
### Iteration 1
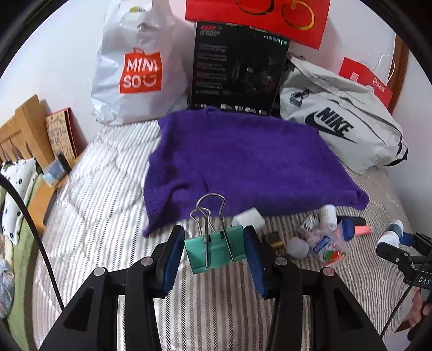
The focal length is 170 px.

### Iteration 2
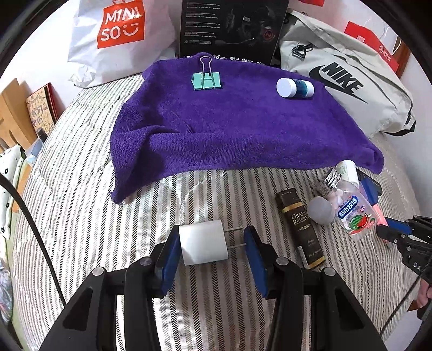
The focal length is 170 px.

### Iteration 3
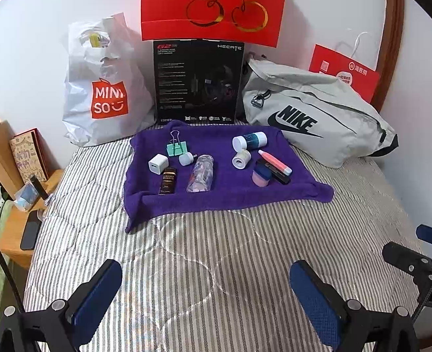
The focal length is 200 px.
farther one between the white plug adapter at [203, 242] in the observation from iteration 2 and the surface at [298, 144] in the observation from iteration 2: The surface at [298, 144] in the observation from iteration 2.
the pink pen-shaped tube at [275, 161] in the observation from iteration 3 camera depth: 42.1 cm.
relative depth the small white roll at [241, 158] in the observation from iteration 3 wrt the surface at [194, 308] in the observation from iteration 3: 17.7 cm.
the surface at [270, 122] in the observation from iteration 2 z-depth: 19.4 cm.
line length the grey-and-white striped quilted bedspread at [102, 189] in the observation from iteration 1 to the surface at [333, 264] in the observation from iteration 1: 35.8 cm.
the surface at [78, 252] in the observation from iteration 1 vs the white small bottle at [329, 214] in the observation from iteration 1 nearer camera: The surface at [78, 252] in the observation from iteration 1.
